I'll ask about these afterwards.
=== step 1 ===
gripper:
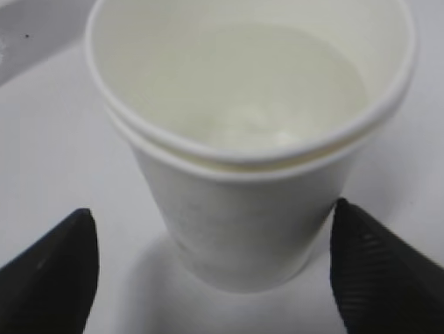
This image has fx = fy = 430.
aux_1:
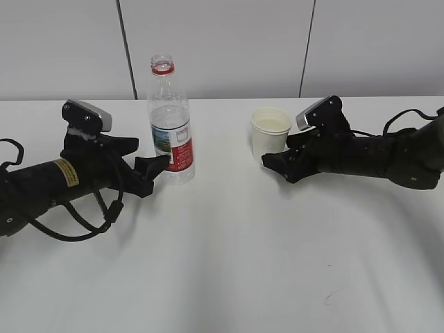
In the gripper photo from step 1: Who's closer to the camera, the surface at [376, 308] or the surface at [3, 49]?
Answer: the surface at [376, 308]
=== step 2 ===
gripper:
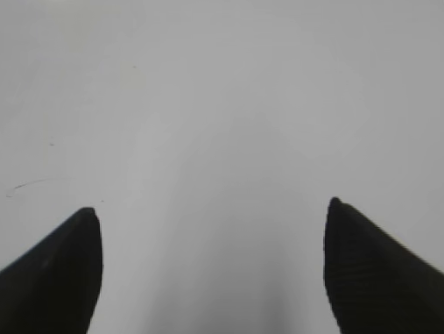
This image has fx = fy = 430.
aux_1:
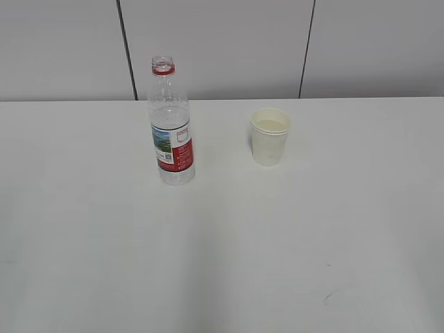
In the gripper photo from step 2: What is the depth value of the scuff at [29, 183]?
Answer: 14.1in
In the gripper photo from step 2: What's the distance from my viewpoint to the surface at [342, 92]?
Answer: 17.9in
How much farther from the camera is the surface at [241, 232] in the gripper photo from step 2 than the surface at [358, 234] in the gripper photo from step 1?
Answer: 9.9in
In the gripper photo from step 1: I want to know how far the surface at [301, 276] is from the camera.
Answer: 5.8in
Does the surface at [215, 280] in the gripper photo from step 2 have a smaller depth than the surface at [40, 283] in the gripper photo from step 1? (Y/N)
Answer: N
